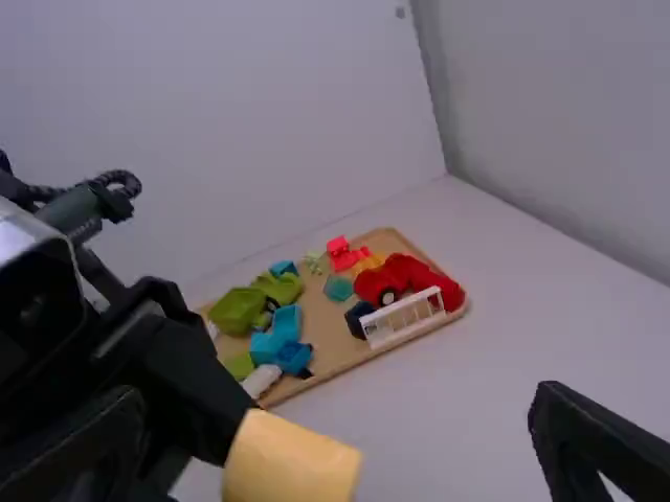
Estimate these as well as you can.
The additional distance from the camera to point (321, 253), beyond point (386, 315), is 7.7 inches.
Point (115, 334) has a depth from the camera of 5.7 inches.
In the real scene, point (321, 253) and point (386, 315) are separated by 8.8 inches, point to point.
Point (303, 114) sits 28.3 inches from the camera.
The distance of point (548, 355) from point (600, 207) is about 8.5 inches.
